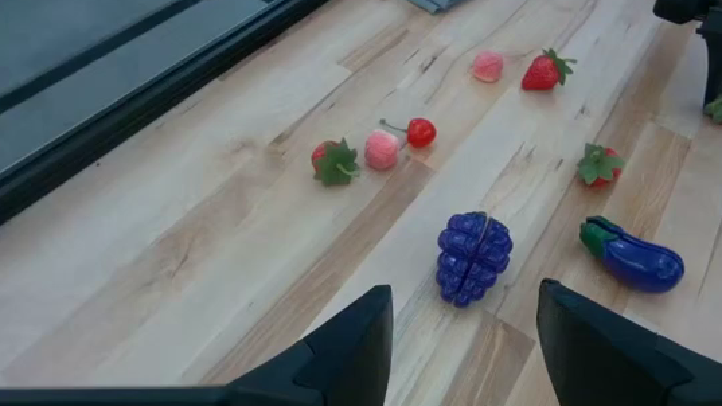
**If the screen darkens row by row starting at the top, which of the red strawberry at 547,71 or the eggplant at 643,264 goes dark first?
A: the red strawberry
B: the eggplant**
A: the red strawberry

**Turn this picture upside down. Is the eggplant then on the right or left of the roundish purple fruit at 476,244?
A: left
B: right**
A: left

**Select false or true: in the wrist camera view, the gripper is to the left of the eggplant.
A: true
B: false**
A: true

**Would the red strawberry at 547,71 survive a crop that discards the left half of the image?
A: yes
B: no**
A: yes

